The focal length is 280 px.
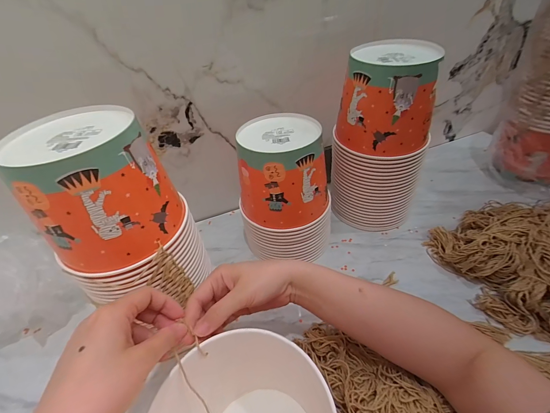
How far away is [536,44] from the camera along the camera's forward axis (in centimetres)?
51.7

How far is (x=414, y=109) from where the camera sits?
398 millimetres

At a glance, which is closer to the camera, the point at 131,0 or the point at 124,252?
the point at 124,252

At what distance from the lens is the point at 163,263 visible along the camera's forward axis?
0.33 metres

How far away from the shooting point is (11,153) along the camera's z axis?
0.26 meters

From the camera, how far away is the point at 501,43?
0.64 metres

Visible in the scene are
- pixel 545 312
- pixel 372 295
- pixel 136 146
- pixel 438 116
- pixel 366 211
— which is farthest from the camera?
pixel 438 116

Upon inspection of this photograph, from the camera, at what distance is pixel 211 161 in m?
0.55

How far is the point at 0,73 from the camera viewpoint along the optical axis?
1.217 feet

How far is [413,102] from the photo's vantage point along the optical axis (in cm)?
39.3

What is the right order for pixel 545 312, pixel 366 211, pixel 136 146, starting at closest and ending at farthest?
pixel 136 146, pixel 545 312, pixel 366 211

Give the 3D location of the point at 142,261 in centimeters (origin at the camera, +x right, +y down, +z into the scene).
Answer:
(-14.9, 6.2, 31.1)

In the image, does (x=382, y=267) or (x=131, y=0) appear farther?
(x=382, y=267)

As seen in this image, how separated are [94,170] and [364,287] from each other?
1.016 ft

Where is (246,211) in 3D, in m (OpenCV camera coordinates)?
(-0.048, 0.009, 0.467)

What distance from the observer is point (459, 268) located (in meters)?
0.45

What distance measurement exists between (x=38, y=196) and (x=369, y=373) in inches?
16.31

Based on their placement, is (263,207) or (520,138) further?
(520,138)

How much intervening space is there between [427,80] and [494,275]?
31.2 centimetres

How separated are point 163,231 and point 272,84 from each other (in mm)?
340

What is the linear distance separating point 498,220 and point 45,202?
0.62 metres

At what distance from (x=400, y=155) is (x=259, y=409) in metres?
0.41

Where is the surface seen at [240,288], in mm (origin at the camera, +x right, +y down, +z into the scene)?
(-38, 89, 299)
